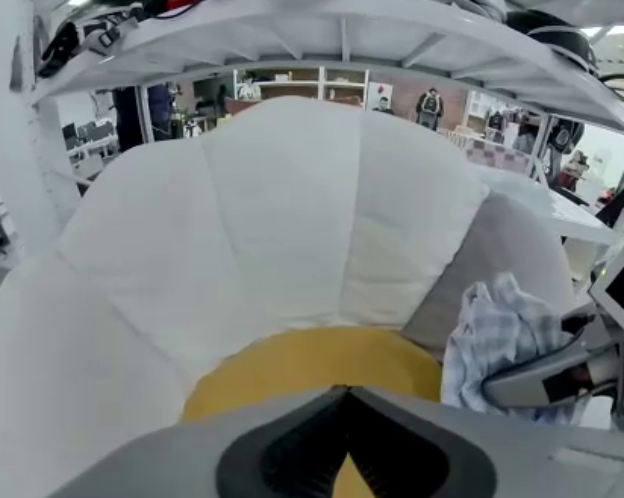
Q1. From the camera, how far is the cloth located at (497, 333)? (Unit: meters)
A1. Approximately 0.138 meters

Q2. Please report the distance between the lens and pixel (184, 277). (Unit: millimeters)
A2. Approximately 284 millimeters

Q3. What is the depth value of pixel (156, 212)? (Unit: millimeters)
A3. Approximately 280 millimeters

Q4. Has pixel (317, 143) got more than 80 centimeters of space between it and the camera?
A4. No

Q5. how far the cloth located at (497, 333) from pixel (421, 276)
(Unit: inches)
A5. Approximately 7.5 inches

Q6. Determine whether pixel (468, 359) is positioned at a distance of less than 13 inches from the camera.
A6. Yes

